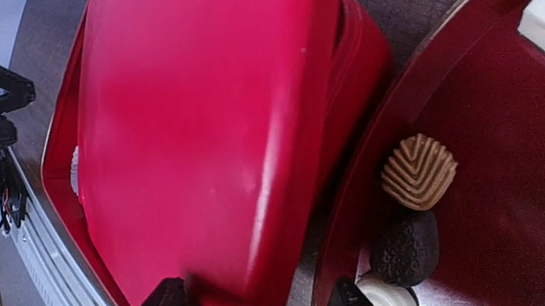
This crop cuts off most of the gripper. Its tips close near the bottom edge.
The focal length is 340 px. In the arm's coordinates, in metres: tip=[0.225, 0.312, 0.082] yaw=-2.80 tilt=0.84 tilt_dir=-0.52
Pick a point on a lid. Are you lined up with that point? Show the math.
Lid: at (212, 9)
Spot straight below the gripper: (255, 294)
Error right in the picture ≈ 0.006 m (measured parallel to the ground, though from here the point appears left of the landing spot)
Error up in the picture ≈ 0.077 m
Picture right, in the arm's axes = (cos(yaw), sin(yaw)) = (cos(-2.80), sin(-2.80)) = (-0.942, -0.335)
Picture up, in the arm's axes = (-sin(yaw), cos(yaw)) = (0.335, -0.942)
Move = error right × picture right + error up × picture up = 0.006 × (-0.942, -0.335) + 0.077 × (0.335, -0.942) = (0.020, -0.075) m
Goal = tip + move = (0.225, 0.312) + (0.020, -0.075) = (0.245, 0.237) m
Length of the move = √(0.020² + (-0.075)²) = 0.078 m
Lined up (within 0.02 m)? 0.078 ≥ 0.02, so no
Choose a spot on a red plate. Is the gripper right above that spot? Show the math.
Red plate: at (479, 89)
Spot straight below the gripper: (255, 294)
Error right in the picture ≈ 0.067 m
Error up in the picture ≈ 0.065 m
Picture right, in the arm's axes = (cos(yaw), sin(yaw)) = (cos(-2.80), sin(-2.80)) = (-0.942, -0.335)
Picture up, in the arm's axes = (-sin(yaw), cos(yaw)) = (0.335, -0.942)
Move = error right × picture right + error up × picture up = 0.067 × (-0.942, -0.335) + 0.065 × (0.335, -0.942) = (-0.041, -0.084) m
Goal = tip + move = (0.225, 0.312) + (-0.041, -0.084) = (0.184, 0.228) m
Length of the move = √((-0.041)² + (-0.084)²) = 0.093 m
Lined up (within 0.02 m)? 0.093 ≥ 0.02, so no
